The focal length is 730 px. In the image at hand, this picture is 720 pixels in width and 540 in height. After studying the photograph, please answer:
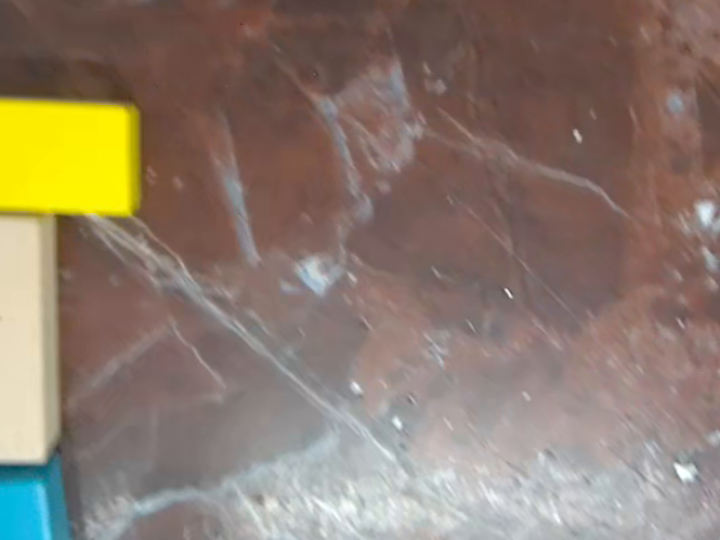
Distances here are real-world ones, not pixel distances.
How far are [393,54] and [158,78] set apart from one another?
0.196 ft

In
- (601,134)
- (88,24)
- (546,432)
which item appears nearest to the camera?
(88,24)

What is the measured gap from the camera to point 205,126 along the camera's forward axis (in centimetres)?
18.3

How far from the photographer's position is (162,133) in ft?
0.60

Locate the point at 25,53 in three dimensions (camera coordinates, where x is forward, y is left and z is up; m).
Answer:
(0.174, 0.083, 0.050)

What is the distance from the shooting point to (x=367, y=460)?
8.34 inches

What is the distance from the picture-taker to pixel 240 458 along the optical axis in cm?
20.7

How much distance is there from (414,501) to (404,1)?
131 millimetres

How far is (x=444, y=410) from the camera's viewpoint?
21.1 centimetres

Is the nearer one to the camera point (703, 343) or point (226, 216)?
point (226, 216)

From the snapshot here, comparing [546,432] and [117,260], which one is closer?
[117,260]

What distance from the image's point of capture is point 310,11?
0.18 meters

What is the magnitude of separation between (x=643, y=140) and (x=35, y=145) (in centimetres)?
15.6

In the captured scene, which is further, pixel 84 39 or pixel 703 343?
pixel 703 343

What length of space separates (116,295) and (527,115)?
117mm

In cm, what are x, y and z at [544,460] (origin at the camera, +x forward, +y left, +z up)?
(21.8, -5.3, -5.1)

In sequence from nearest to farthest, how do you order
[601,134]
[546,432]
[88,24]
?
[88,24]
[601,134]
[546,432]

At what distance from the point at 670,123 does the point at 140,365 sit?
15.5 centimetres

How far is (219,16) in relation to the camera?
0.18 m

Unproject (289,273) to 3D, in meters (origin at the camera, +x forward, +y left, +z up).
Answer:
(0.196, 0.019, 0.000)

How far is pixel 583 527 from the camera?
0.23m

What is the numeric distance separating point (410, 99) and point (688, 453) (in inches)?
5.07

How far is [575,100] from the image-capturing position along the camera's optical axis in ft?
0.63
